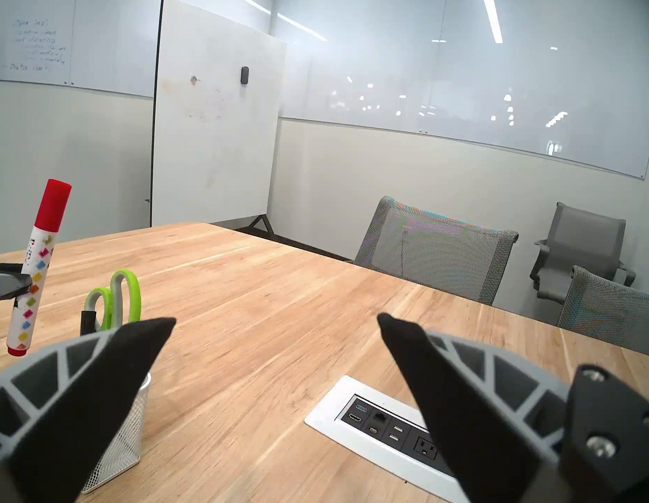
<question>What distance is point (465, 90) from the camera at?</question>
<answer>2.277 m</answer>
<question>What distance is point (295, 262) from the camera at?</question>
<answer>0.934 m</answer>
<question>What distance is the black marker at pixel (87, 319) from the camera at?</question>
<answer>0.297 m</answer>
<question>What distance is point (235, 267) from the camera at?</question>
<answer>0.831 m</answer>
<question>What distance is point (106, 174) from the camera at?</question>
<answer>1.954 m</answer>
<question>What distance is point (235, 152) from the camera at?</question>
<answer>2.533 m</answer>
